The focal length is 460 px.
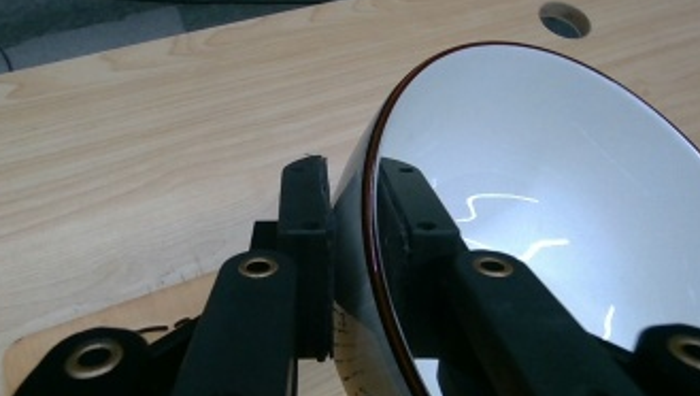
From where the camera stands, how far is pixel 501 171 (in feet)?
0.578

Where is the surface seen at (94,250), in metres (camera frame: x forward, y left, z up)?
(0.277, 0.160, -0.033)

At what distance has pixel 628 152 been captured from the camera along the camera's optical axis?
170mm

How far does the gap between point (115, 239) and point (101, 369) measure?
25.3cm

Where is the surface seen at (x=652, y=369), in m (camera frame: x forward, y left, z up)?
(0.063, -0.040, -0.023)

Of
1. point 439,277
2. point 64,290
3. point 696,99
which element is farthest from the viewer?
point 696,99

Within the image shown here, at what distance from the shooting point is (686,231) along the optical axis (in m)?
0.163

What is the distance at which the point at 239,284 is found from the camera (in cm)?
7.1

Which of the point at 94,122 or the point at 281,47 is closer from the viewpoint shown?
the point at 94,122

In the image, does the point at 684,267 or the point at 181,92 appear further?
the point at 181,92

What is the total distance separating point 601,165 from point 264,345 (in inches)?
6.14

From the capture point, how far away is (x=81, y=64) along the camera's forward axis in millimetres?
342

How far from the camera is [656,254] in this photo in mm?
169

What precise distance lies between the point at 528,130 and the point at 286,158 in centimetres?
19.5

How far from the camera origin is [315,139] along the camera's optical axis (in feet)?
1.127

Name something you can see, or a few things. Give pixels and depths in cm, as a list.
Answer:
- bowl wall [550,203]: 18.0 cm

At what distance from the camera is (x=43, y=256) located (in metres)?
0.270

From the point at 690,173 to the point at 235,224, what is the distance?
237mm
